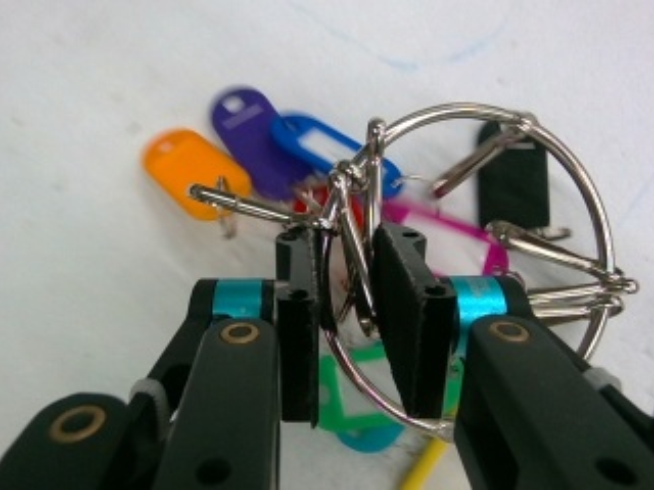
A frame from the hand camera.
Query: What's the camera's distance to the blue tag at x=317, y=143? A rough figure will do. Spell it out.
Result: Fifteen centimetres
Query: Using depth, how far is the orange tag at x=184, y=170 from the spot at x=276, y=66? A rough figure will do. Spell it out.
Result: Five centimetres
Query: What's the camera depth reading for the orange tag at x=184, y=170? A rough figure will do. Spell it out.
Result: Fifteen centimetres
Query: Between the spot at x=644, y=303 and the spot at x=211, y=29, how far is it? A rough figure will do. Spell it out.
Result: Seventeen centimetres
